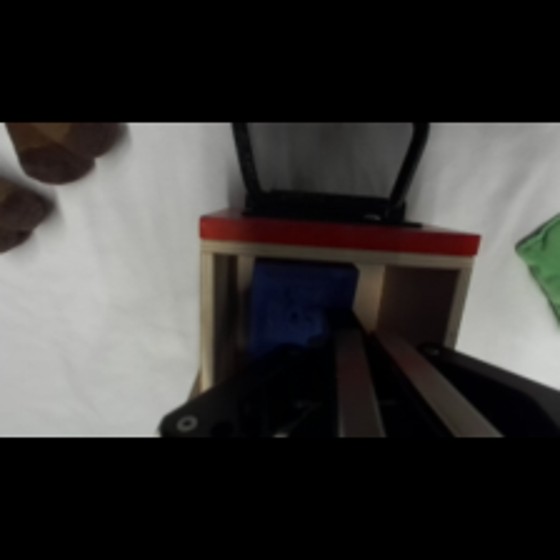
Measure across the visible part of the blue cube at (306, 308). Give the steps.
Real size ≈ 5.3 cm
Endpoints: (248, 308), (348, 308)
Apparent size = 348 − 248 = 100 px
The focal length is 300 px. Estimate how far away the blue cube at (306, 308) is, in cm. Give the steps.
Depth = focal length × real size ÷ apparent size = 300 × 5.3 ÷ 100 = 15.9 cm
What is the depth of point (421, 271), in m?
0.165
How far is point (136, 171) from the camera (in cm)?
19.6
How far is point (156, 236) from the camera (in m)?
0.212
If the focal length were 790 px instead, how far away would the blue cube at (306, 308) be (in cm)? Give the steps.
Depth = focal length × real size ÷ apparent size = 790 × 5.3 ÷ 100 = 41.9 cm
